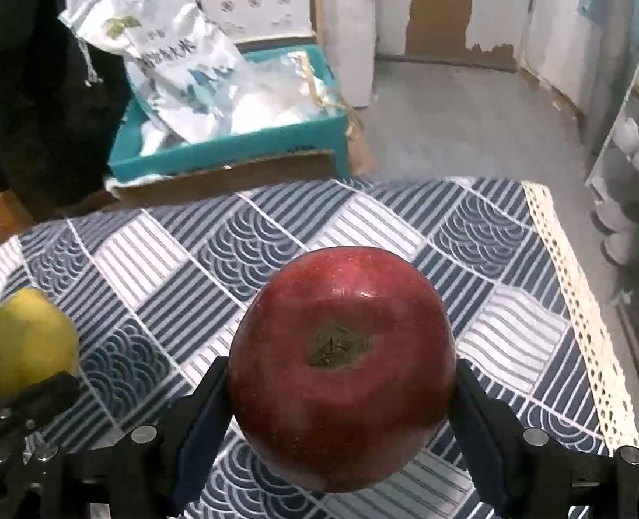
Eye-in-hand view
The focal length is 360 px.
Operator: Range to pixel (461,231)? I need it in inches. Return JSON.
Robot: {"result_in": 12.0}
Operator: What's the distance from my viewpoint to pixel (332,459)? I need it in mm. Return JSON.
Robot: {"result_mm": 85}
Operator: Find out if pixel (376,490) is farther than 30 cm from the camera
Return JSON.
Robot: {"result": false}
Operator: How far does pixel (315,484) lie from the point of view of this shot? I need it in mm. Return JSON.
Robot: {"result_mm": 90}
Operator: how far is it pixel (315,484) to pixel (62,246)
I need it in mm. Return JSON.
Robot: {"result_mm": 363}
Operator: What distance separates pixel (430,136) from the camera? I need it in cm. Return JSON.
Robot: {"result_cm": 105.2}
